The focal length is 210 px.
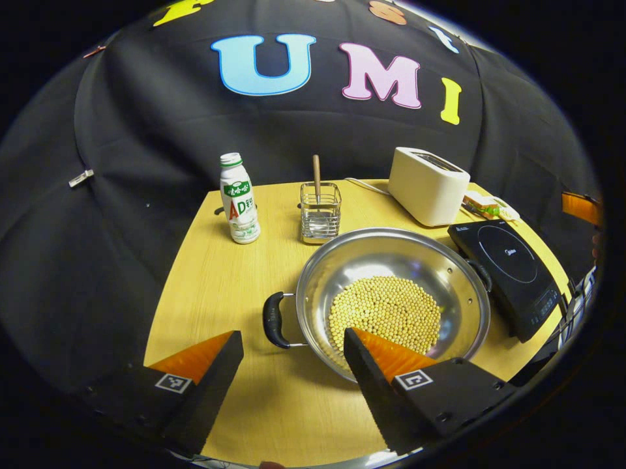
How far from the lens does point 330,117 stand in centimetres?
61.4

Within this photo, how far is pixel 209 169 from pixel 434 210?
0.676 meters

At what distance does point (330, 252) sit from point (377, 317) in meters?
0.130

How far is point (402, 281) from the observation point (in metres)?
0.325

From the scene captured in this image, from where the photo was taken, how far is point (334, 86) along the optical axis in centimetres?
53.6

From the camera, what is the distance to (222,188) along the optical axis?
12.99 inches

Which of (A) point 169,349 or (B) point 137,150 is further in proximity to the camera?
(B) point 137,150

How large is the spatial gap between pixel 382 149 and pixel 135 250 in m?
1.027

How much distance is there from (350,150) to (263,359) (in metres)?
0.759

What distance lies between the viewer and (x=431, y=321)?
256 millimetres

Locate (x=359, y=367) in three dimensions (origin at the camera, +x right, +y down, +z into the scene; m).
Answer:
(0.030, 0.087, 0.096)

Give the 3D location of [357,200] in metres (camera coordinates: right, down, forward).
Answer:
(0.129, -0.108, 0.579)

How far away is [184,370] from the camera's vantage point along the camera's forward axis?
0.221ft

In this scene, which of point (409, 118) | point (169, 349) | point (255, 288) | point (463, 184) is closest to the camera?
point (169, 349)

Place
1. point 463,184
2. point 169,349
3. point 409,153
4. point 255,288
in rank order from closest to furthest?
1. point 169,349
2. point 255,288
3. point 463,184
4. point 409,153

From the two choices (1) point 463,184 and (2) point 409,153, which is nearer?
(1) point 463,184

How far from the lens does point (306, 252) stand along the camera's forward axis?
0.401 metres

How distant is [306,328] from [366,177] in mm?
741

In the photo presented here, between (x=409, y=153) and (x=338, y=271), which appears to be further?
(x=409, y=153)

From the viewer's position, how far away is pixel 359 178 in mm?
798

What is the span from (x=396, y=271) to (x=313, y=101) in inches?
24.68

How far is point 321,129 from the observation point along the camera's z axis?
63.7 cm

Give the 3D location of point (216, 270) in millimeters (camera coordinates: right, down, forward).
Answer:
(-174, 74, 346)
